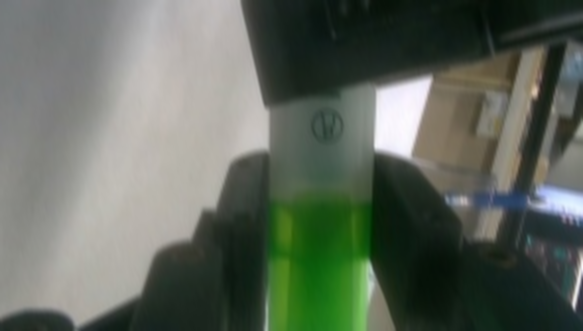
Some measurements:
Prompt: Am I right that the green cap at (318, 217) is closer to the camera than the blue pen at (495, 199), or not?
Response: yes

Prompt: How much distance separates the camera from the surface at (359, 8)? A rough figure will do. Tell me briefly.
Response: About 0.06 metres from the camera.

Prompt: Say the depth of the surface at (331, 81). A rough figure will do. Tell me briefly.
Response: I'd estimate 0.06 metres.

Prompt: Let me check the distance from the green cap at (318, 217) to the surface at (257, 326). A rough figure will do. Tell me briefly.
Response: Straight line: 0.02 metres.

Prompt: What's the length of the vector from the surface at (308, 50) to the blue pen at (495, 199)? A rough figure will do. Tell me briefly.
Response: They're about 0.28 metres apart.

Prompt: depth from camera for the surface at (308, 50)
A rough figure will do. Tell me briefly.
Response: About 0.06 metres from the camera.

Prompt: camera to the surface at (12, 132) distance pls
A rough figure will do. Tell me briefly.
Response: Depth: 0.11 metres.

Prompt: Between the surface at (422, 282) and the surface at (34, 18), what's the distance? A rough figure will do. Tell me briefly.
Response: My estimate is 0.11 metres.

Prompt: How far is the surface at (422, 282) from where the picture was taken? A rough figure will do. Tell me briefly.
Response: About 0.07 metres from the camera.

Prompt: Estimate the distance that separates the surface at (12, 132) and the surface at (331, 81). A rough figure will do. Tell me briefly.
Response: Somewhere around 0.09 metres.

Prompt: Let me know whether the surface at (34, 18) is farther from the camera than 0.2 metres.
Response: no

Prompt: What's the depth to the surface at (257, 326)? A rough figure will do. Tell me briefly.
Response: About 0.07 metres.

